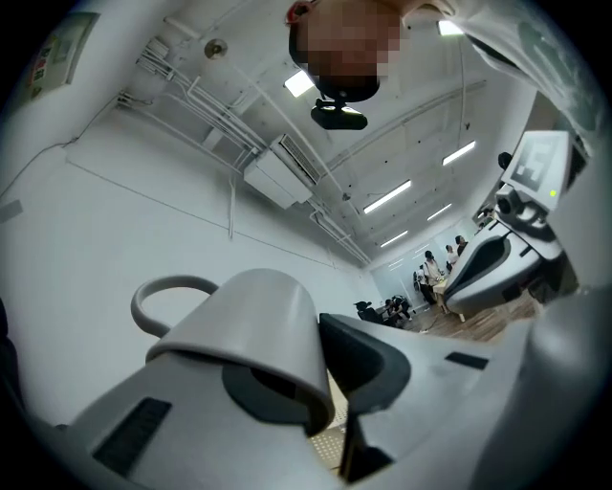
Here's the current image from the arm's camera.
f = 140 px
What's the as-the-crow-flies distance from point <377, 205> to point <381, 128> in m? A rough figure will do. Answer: 1.5 m
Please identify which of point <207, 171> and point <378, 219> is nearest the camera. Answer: point <207, 171>
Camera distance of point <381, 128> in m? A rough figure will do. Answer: 2.0 m
